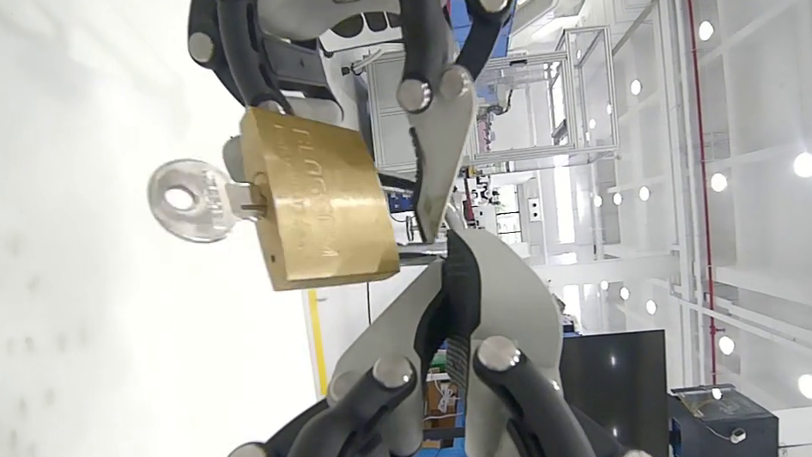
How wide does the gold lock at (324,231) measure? The real width of the gold lock at (324,231) is roughly 34 millimeters.
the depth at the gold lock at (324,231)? The gold lock at (324,231) appears at a camera distance of 110 millimeters.
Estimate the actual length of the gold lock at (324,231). The estimated length of the gold lock at (324,231) is 52 millimeters.
